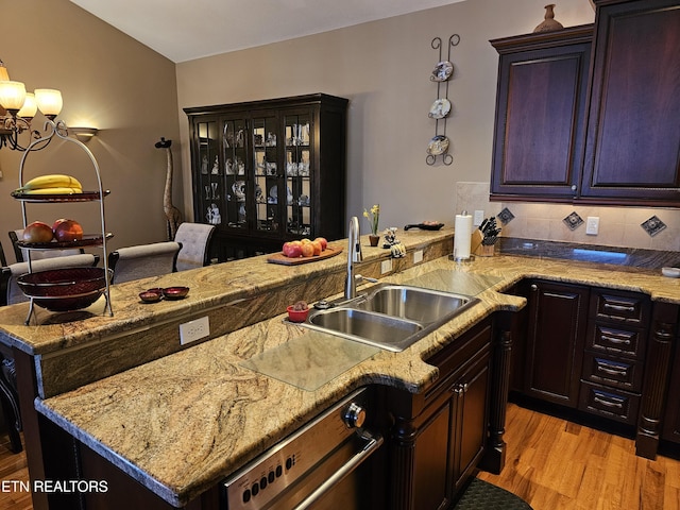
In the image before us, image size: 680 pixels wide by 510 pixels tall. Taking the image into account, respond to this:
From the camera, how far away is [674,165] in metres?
2.43

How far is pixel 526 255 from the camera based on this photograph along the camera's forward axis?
3.28 meters

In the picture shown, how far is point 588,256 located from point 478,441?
1.63 m

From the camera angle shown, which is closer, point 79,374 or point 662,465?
point 79,374

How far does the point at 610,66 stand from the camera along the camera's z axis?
2.52m

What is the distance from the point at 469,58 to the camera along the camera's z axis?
340 cm

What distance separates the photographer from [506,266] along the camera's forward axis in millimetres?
2939

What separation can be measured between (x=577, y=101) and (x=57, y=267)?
10.2 feet

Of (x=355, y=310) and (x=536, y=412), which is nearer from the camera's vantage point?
(x=355, y=310)

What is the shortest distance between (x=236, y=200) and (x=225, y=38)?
1654mm

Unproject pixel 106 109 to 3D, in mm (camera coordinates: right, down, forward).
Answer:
(-2505, -1558, 4828)

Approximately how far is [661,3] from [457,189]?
1.64m

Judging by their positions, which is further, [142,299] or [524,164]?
[524,164]

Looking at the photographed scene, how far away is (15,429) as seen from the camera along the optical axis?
2395 mm

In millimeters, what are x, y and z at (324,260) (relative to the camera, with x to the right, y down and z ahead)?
(-76, 29, 2225)

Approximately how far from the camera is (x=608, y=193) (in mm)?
2623

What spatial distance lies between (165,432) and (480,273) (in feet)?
7.02

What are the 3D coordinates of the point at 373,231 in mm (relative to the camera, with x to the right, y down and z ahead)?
(212, -152, 2850)

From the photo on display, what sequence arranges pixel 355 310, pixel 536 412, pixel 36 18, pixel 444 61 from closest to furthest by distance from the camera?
1. pixel 355 310
2. pixel 536 412
3. pixel 444 61
4. pixel 36 18

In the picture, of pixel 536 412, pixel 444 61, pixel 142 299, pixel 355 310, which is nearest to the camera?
pixel 142 299

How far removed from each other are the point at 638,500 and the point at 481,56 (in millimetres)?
2920

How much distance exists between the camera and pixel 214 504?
95cm

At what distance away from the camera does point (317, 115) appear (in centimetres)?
382
